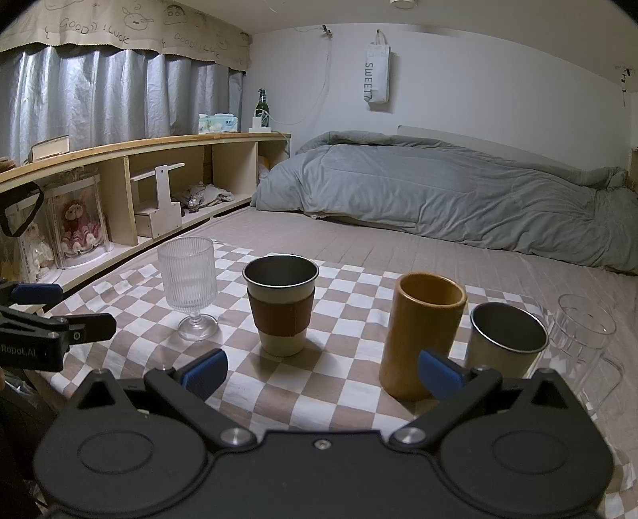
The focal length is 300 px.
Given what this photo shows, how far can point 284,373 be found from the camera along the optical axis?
0.325 m

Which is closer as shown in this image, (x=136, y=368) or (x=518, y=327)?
(x=518, y=327)

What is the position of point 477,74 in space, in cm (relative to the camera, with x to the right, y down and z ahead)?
(74.5, -99.0, 106.5)

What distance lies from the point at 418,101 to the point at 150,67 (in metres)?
1.232

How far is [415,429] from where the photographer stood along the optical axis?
57 mm

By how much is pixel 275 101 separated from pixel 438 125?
2.861ft

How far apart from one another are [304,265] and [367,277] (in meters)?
0.224

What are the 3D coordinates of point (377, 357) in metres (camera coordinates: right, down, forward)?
(0.064, 0.099, 0.355)

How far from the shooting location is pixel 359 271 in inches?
22.28

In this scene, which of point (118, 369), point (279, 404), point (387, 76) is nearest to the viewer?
point (279, 404)

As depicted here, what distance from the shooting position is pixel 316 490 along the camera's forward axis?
41mm

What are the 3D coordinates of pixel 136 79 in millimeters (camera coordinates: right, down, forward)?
(-720, -750, 772)

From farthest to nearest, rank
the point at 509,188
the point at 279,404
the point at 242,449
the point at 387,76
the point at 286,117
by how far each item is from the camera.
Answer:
the point at 286,117 > the point at 387,76 > the point at 509,188 > the point at 279,404 > the point at 242,449

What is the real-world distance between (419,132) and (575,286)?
98.9cm

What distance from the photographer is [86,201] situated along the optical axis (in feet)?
1.954

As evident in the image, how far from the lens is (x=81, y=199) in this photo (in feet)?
1.938

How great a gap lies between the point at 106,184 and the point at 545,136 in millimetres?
1838

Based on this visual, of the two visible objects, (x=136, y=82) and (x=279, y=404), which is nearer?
(x=279, y=404)

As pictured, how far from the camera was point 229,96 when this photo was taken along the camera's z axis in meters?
1.354

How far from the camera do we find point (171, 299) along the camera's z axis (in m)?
0.331

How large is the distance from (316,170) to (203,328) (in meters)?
0.912

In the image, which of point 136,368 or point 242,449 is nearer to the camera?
point 242,449

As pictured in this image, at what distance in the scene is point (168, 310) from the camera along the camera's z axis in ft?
1.372
